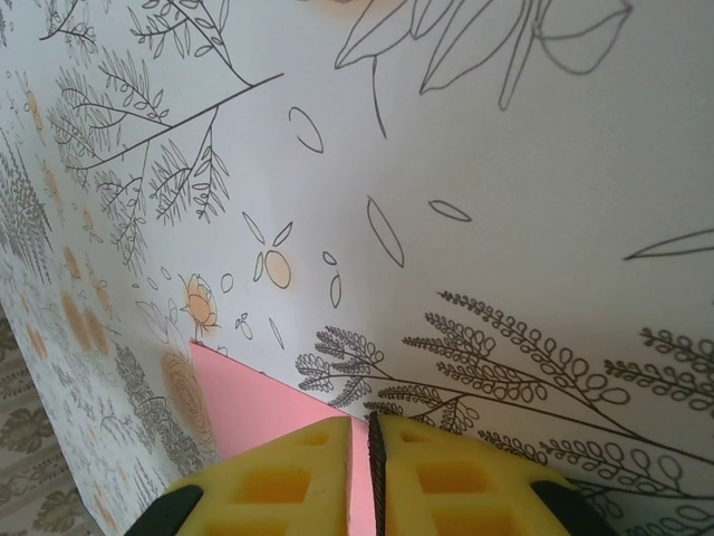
[request] Which one is more distant from the lens: the point at (150, 85) or the point at (387, 418)?
[reply] The point at (150, 85)
[request] Which one is more distant from the lens: the point at (129, 421) or the point at (195, 109)?
[reply] The point at (129, 421)
[request] Which one is more distant from the lens: the point at (385, 92) or the point at (127, 174)?
[reply] The point at (127, 174)
[request] If you stretched a string from the point at (127, 174) straight to the point at (385, 92), how long would it be? Round it.
[reply] About 4 in
[request] What depth does the camera see the point at (353, 142) at? Round it.
[reply] About 3 in
[request] How distant is the point at (387, 418) from the point at (353, 142)? Round it.
[reply] About 2 in
[request] how far apart the point at (195, 109) and the point at (150, 85)
Round it.
[reply] About 1 in
